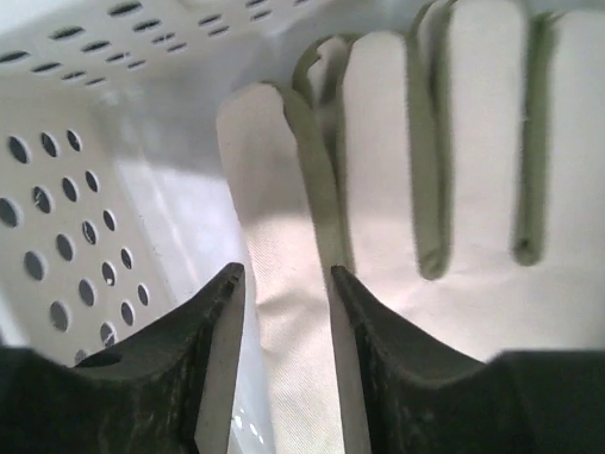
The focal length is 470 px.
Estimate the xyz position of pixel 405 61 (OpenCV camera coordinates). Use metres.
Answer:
(0.033, -0.054, 0.151)

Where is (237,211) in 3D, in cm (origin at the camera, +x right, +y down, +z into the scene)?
(-2.4, -0.6, 17.2)

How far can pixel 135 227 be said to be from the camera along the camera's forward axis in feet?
0.576

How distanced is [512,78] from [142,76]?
12.5 centimetres

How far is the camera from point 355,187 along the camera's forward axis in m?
0.163

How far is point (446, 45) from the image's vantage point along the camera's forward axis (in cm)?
14.7

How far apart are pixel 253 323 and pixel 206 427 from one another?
3.92 inches

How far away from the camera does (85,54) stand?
123 millimetres

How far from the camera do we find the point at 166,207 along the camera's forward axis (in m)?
0.179

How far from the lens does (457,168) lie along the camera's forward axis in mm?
160

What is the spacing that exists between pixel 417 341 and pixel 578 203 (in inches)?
4.15

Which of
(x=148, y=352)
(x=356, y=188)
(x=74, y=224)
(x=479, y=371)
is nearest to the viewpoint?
(x=479, y=371)

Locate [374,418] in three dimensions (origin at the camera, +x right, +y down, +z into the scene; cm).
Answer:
(1.1, 3.0, 7.5)

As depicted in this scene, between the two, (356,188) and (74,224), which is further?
(356,188)

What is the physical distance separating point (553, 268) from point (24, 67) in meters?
0.177

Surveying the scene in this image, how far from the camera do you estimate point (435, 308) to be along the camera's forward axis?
177 millimetres

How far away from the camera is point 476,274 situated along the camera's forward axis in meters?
0.172

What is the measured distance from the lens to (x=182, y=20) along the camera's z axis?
127 mm

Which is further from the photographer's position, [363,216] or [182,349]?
[363,216]

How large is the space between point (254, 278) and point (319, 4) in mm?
101

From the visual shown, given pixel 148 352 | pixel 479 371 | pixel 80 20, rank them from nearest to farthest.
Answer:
pixel 479 371 < pixel 148 352 < pixel 80 20

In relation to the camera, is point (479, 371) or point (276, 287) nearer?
point (479, 371)

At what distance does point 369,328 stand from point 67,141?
0.381 feet
